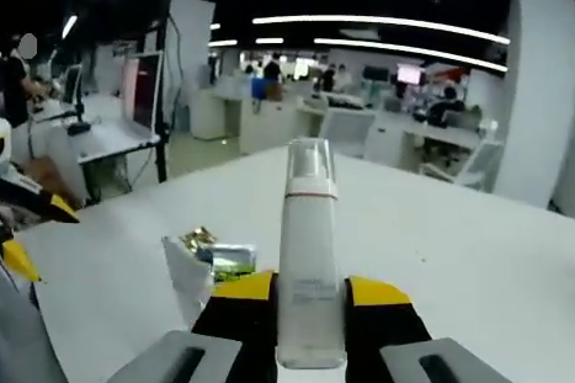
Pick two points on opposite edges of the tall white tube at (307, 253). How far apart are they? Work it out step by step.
True span ≈ 2.3 cm
Endpoints: (281, 253), (334, 253)
Span in pixels = 334 − 281 = 53 px
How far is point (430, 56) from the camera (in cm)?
469.9
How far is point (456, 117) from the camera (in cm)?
330.4
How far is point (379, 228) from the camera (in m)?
0.602
